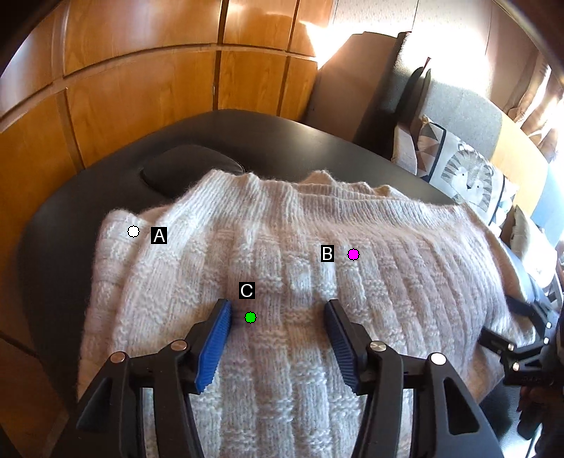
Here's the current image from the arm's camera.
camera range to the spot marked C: 4.3 inches.
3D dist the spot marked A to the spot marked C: 3.9 inches.
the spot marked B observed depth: 5.5 inches.
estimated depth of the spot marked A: 4.9 inches.
